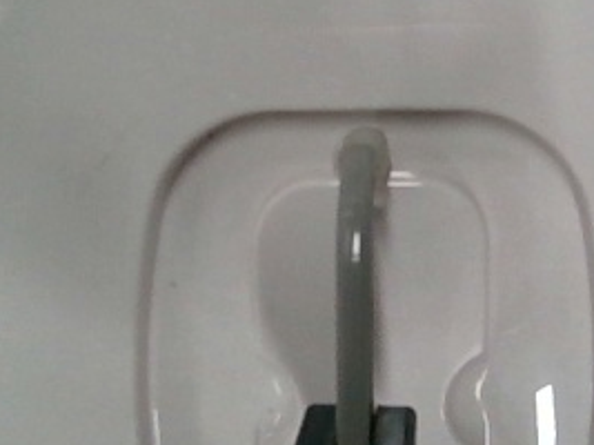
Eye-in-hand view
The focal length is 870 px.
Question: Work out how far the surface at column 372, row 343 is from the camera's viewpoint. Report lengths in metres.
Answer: 0.167 m

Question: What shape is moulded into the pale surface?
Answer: A recessed outline with rounded corners

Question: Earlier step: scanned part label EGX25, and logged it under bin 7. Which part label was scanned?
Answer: EGX25

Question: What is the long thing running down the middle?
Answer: It is a grey, glossy bar or tube, possibly a handle.

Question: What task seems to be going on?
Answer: Possibly reaching for or gripping a bar

